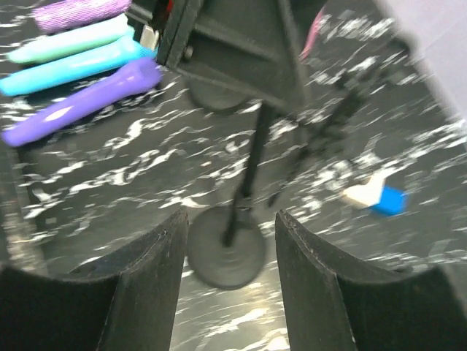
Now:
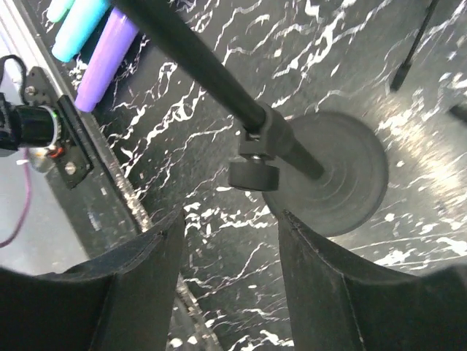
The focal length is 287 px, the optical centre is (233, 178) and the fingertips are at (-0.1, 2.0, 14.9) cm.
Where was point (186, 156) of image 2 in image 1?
[110, 213]
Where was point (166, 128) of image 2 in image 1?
[97, 186]
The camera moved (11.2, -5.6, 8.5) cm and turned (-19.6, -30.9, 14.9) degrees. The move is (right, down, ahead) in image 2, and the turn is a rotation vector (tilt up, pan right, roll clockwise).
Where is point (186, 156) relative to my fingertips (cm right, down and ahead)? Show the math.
Match in image 1: (110, 213)
Lens distortion: small
Corrected for the turn = (110, 213) rotated by (19.6, 30.9, -14.9) degrees = (271, 122)
Shift in x = 271 - 186 = 85 px
Pixels from centre = 271 - 233 = 38 px
Depth = (focal length × move right - pixels from centre × move ahead) / shift = (287 × 11.2 - 38 × 8.5) / 85 = (3214.4 - 323) / 85 = 2891.4 / 85 = 34.0 cm
Right of the camera = (x - centre x) × depth / focal length = (186 - 233) × 34.0 / 287 = -5.6 cm
Down from the camera = (y - centre y) × depth / focal length = (156 - 178) × 34.0 / 287 = -2.6 cm
Offset = (right, down, depth) - fingertips = (-5.6, -2.6, 34.0) - (-0.1, 2.0, 14.9) = (-5.5, -4.6, 19.1) cm
Between the fingers? no
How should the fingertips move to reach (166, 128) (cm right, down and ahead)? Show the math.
Match in image 1: (97, 186)
Lens distortion: small
Corrected for the turn = (97, 186) rotated by (19.6, 30.9, -14.9) degrees = (252, 101)
Shift in x = 252 - 166 = 86 px
Pixels from centre = 252 - 233 = 19 px
Depth = (focal length × move right - pixels from centre × move ahead) / shift = (287 × 11.2 - 19 × 8.5) / 86 = (3214.4 - 161.5) / 86 = 3052.9 / 86 = 35.5 cm
Right of the camera = (x - centre x) × depth / focal length = (166 - 233) × 35.5 / 287 = -8.3 cm
Down from the camera = (y - centre y) × depth / focal length = (128 - 178) × 35.5 / 287 = -6.2 cm
Offset = (right, down, depth) - fingertips = (-8.3, -6.2, 35.5) - (-0.1, 2.0, 14.9) = (-8.2, -8.2, 20.6) cm
Between the fingers? no
